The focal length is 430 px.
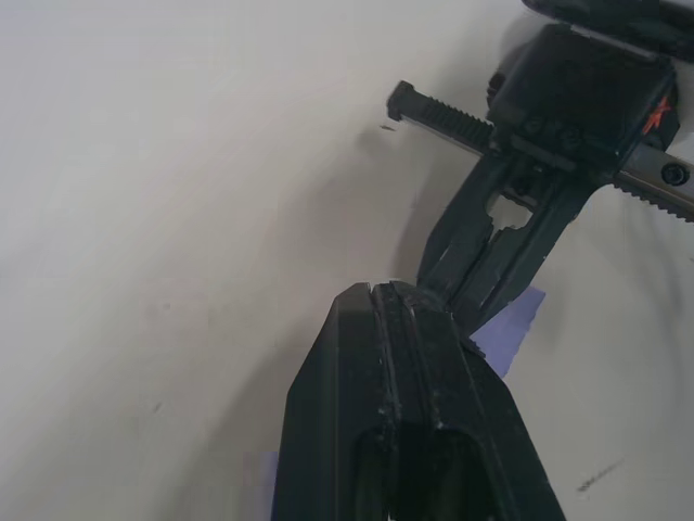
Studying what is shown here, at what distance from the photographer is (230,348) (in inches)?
5.31

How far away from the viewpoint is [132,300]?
0.447 feet

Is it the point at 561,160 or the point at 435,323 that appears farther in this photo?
the point at 561,160

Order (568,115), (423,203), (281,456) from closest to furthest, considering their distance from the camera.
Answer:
(281,456) → (568,115) → (423,203)

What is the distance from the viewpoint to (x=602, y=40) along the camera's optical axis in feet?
0.382

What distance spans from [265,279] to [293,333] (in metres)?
0.022

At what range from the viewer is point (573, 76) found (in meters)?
0.117

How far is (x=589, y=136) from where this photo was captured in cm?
11.4

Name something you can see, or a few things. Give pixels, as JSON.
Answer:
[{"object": "paper", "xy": [513, 325]}]

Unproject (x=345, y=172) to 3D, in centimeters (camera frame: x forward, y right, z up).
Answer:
(18.7, -0.1, 3.8)

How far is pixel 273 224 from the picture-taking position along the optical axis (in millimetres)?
164

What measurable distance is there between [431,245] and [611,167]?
53 millimetres

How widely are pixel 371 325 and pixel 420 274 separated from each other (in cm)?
6.2

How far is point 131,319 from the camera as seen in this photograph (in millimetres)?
133

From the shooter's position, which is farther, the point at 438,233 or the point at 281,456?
the point at 438,233

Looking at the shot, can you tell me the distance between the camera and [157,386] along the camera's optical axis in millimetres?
124

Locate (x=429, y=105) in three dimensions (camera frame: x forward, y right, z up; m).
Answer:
(0.158, 0.030, 0.057)
